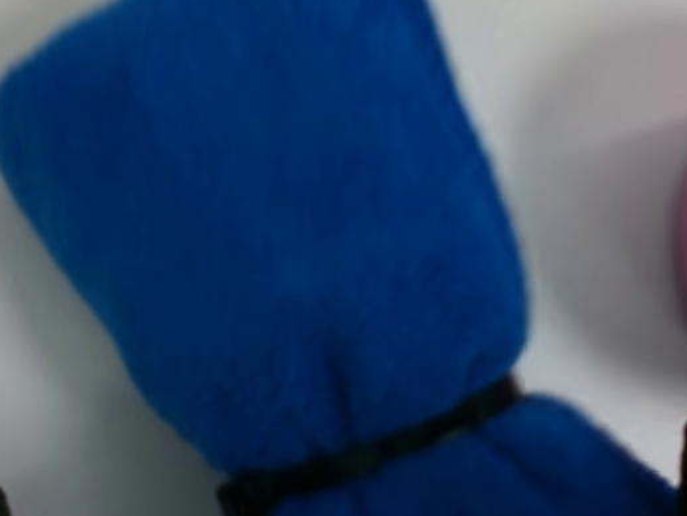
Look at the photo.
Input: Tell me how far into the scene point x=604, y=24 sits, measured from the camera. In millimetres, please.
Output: Approximately 159 millimetres.
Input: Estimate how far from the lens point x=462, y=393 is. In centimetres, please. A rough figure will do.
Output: Approximately 12 centimetres.
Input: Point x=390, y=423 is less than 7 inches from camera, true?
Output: Yep.
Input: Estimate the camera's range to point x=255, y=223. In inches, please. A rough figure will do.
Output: Approximately 5 inches.
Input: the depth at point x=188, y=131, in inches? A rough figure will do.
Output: Approximately 5 inches.
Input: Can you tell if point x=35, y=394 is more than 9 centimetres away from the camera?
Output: Yep.
